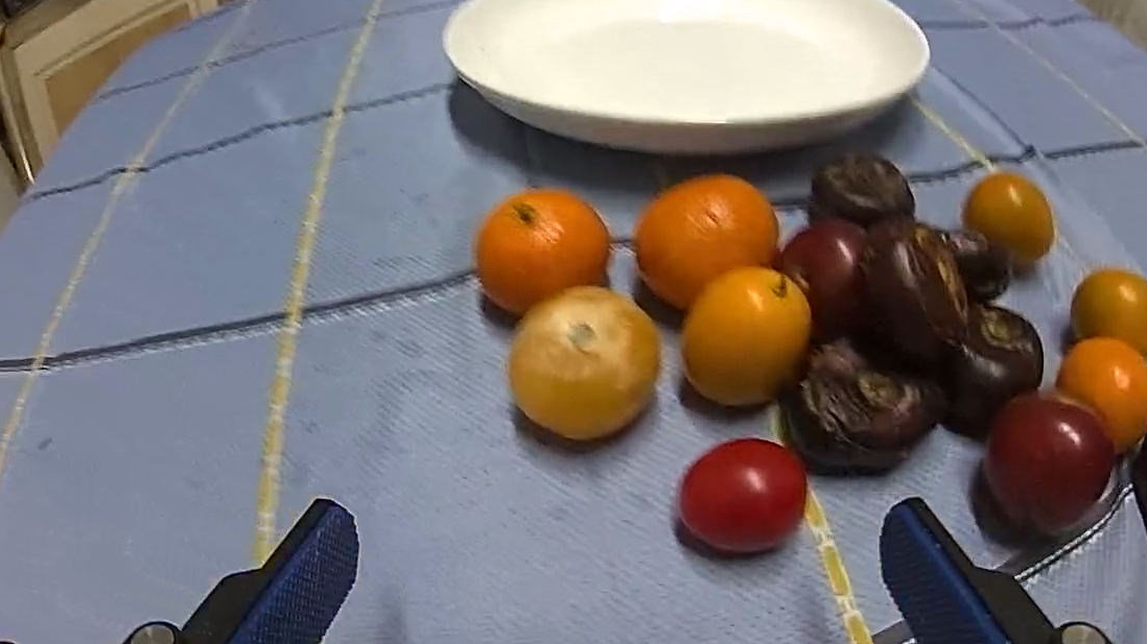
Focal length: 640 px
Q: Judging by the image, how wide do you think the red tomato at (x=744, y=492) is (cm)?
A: 3.0 cm.
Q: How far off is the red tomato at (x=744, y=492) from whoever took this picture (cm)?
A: 14.3 cm.
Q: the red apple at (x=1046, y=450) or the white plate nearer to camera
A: The red apple.
